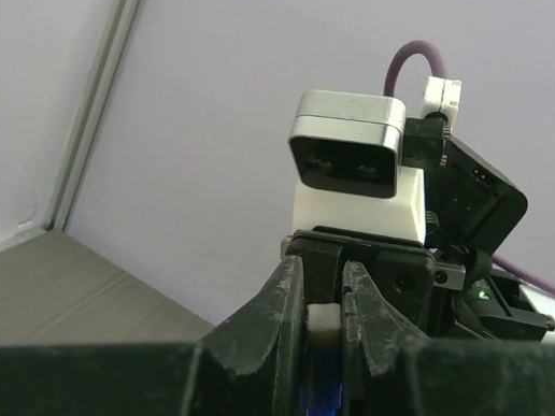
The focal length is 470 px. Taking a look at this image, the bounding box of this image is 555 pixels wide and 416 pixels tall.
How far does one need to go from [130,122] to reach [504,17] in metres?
0.568

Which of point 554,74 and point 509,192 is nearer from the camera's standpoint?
point 509,192

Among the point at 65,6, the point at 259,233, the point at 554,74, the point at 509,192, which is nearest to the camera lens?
the point at 509,192

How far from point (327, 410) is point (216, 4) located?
0.653 m

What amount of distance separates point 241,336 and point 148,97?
0.713 m

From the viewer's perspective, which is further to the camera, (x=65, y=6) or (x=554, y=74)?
(x=65, y=6)

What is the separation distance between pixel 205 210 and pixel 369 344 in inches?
27.65

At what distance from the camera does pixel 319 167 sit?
0.188 m

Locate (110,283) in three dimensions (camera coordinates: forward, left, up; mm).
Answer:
(766, 262, -120)

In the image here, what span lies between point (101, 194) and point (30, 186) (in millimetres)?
104

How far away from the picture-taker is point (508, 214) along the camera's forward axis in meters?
0.249

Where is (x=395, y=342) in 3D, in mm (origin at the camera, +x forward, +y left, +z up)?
(79, -21, -24)

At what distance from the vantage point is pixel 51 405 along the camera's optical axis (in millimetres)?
33

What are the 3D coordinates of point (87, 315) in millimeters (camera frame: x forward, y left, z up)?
(690, 268, -153)

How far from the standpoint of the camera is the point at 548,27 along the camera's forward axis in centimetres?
55.1

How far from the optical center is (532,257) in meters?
0.625

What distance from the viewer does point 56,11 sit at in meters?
0.613

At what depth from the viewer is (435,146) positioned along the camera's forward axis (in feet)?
0.579

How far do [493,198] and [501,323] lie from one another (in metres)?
0.079

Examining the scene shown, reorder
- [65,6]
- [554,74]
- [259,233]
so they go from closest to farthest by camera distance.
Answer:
1. [554,74]
2. [65,6]
3. [259,233]

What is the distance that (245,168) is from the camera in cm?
72.9

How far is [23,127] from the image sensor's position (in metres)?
0.671

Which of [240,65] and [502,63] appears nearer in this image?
[502,63]
